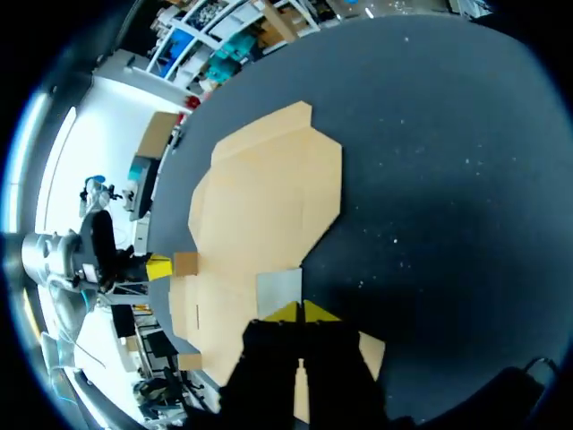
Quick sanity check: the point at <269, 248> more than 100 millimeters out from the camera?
Yes.

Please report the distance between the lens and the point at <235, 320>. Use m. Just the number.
0.196

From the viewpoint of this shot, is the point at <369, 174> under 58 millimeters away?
No.

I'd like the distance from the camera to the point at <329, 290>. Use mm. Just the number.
140

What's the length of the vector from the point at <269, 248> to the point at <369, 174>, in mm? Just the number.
112

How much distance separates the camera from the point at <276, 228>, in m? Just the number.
0.177

